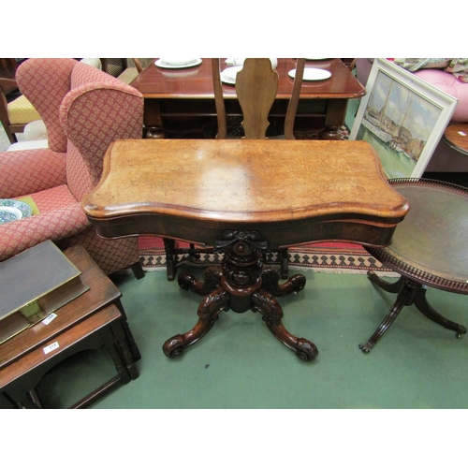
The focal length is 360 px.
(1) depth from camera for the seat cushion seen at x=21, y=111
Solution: 2.36 m from the camera.
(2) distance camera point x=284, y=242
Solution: Around 1.10 m.
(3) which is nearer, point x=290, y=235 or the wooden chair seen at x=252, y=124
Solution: It looks like point x=290, y=235 is nearer.
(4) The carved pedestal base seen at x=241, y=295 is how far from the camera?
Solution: It's roughly 1.42 m from the lens.
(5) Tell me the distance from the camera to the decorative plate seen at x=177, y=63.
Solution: I'd say 1.94 m.
